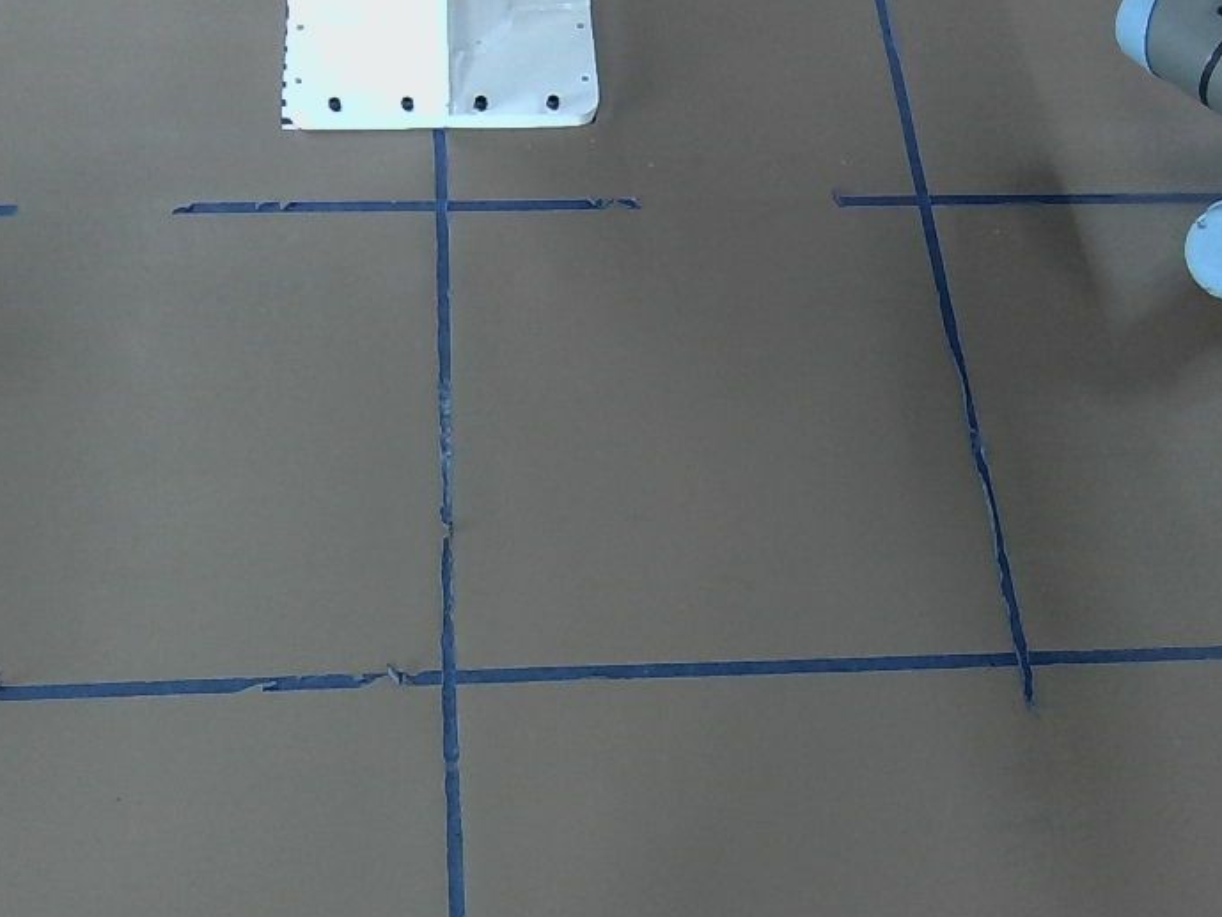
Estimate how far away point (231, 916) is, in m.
0.77
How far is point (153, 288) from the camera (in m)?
0.95
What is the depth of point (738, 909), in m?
0.78
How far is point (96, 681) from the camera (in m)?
0.82
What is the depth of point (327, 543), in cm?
87.4
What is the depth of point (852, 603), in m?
0.87
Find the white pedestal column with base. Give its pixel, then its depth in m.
(408, 6), 0.995 m
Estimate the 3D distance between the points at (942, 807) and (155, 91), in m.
0.84
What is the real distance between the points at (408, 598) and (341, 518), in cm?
8.0
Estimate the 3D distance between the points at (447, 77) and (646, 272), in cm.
23.2
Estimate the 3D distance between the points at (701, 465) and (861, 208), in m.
0.28
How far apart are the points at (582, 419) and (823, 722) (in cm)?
28.2
